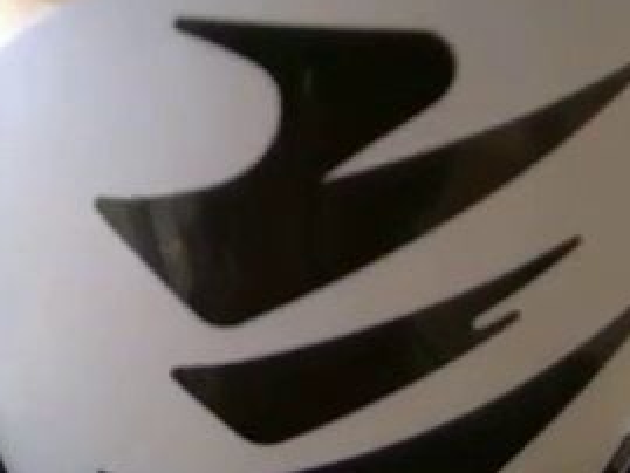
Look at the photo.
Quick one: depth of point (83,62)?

~5.0 centimetres.

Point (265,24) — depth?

~4.9 centimetres.

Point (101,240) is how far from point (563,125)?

~3.2 centimetres.

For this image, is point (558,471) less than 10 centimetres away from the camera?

Yes.

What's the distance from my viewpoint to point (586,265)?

~5.8 centimetres.

